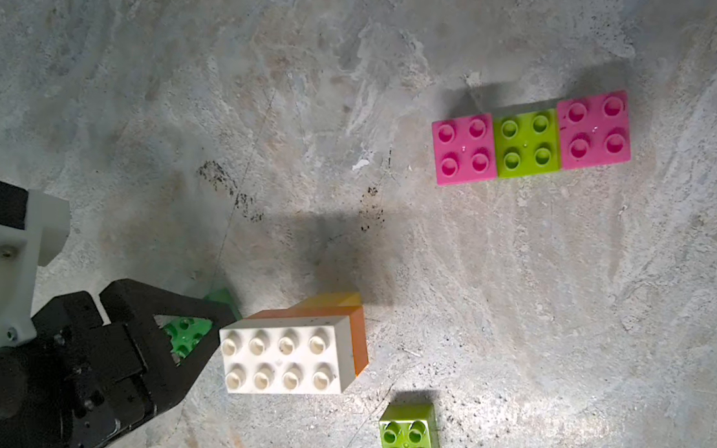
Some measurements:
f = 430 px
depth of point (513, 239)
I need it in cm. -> The depth is 24.9 centimetres.
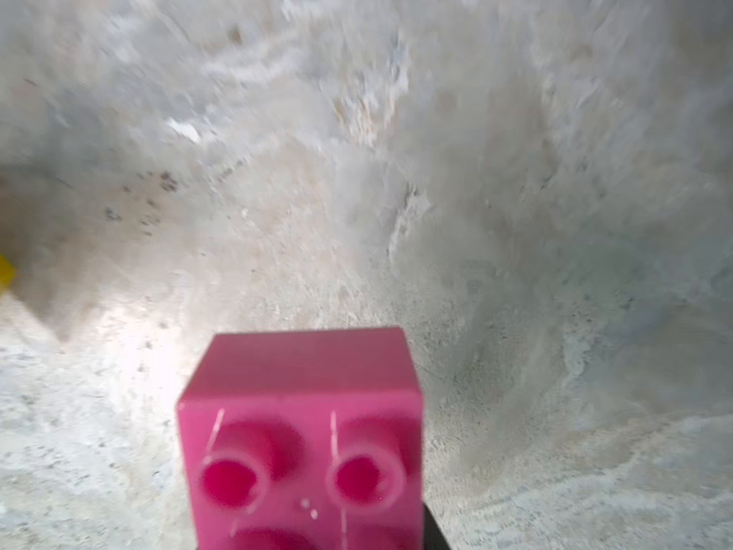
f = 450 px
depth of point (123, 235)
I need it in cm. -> The depth is 15.2 centimetres.
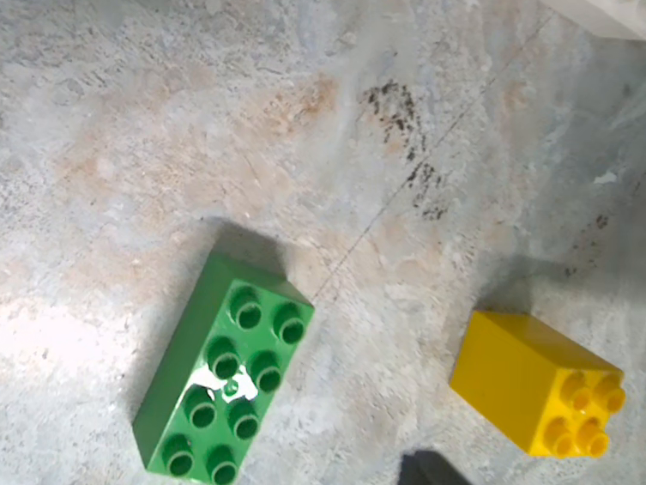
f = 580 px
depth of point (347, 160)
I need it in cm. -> The depth is 20.3 centimetres.
